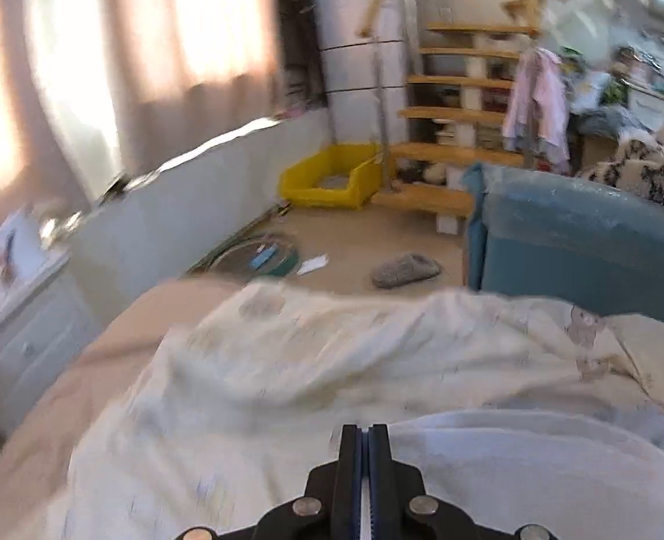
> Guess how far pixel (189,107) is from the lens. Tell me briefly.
I'd say 1.44m.
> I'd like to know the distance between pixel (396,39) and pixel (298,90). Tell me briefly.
Close to 0.64m.
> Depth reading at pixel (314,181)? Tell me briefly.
2.10m.
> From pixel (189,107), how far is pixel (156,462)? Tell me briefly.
1.55m or so.
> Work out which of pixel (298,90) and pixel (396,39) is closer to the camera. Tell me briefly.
Pixel (396,39) is closer to the camera.
